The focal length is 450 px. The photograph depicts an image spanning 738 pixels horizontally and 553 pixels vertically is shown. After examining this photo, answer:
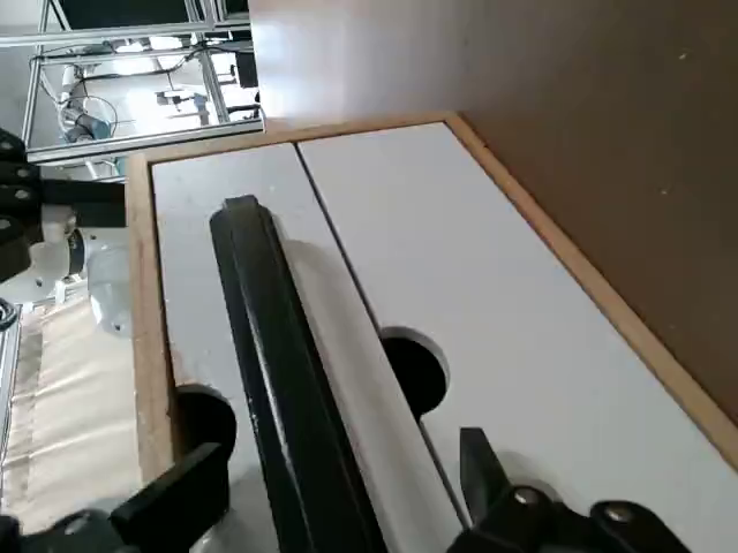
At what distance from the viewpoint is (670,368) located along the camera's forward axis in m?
0.18

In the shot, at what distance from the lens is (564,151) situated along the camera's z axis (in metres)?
0.22

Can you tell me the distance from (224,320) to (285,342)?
1.97 inches

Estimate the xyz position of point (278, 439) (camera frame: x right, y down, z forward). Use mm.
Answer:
(-27, 47, 131)

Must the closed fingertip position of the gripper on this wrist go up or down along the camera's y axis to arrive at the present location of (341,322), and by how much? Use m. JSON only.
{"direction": "up", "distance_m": 0.036}

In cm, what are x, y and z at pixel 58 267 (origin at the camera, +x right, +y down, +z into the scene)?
(-48.5, -1.7, 68.7)

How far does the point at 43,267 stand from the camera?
0.66 meters

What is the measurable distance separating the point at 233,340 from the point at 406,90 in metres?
0.27

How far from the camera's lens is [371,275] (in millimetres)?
204

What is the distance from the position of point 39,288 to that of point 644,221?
77.4 cm

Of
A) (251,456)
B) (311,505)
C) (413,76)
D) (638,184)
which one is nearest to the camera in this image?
(311,505)

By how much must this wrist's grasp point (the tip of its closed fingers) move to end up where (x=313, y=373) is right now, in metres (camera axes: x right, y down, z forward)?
(-0.009, -0.025, -0.015)

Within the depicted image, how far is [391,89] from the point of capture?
0.39 m

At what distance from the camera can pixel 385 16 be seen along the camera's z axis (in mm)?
369

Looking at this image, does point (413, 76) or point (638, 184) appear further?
point (413, 76)

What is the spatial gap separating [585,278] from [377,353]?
4.19 inches

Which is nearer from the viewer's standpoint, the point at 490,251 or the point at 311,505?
the point at 311,505

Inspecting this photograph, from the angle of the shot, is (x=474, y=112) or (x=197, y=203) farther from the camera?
(x=474, y=112)

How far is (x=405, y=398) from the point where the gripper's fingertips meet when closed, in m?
0.03

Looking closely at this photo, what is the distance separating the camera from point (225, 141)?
0.861ft

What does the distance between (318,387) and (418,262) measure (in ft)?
0.30

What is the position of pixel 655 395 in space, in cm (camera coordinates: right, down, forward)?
(11.1, 4.6, 17.3)

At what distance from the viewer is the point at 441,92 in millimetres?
313

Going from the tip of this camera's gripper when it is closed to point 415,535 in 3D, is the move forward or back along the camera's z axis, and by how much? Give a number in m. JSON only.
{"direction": "back", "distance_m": 0.018}

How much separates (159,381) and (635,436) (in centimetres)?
17.6

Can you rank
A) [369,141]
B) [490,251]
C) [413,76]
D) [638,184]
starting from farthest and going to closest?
[413,76], [369,141], [490,251], [638,184]

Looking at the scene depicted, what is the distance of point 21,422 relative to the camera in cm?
132.2
